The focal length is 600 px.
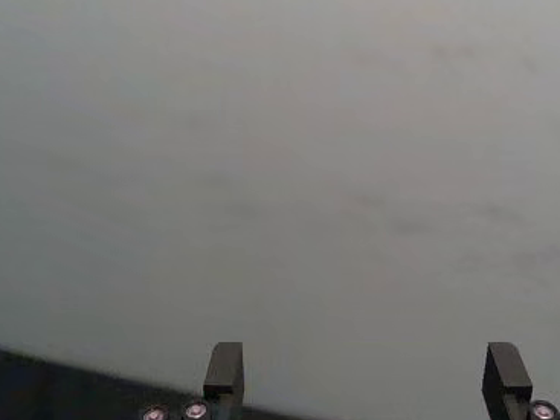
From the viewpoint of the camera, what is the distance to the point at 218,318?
0.480 meters

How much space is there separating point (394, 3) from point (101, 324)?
13.65 inches

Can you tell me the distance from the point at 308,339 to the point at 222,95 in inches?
7.58

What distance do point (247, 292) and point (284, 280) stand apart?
0.105 ft

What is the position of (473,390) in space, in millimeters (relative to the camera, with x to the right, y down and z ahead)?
(140, 130, 431)

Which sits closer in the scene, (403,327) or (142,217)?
(403,327)

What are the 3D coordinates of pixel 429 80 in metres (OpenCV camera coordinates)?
(0.096, -0.083, 0.375)

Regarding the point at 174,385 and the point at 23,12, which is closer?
the point at 23,12

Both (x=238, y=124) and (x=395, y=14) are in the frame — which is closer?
(x=395, y=14)

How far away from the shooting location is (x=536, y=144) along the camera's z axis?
1.200 ft

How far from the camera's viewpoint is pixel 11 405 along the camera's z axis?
18.76 inches

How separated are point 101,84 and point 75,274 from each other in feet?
0.524

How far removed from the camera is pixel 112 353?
52.3 cm

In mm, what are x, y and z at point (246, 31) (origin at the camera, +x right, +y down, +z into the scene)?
(-23, -121, 404)

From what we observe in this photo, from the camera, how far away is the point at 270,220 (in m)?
0.441

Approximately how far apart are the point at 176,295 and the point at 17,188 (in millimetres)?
156

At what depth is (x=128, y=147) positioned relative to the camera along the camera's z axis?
460mm

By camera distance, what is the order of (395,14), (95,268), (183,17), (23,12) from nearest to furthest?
(395,14) → (183,17) → (23,12) → (95,268)

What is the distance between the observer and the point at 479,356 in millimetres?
421

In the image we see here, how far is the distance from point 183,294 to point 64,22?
222 millimetres

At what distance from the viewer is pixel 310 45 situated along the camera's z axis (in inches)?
15.49

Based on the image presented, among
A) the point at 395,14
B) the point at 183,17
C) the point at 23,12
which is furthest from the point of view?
the point at 23,12

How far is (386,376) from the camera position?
449 millimetres
